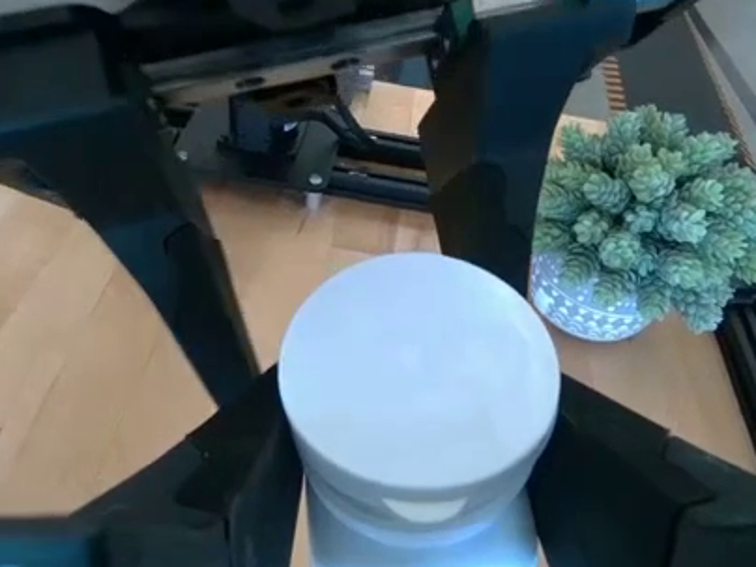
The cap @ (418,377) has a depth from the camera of 0.082 m.
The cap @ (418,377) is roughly 0.037 m across.
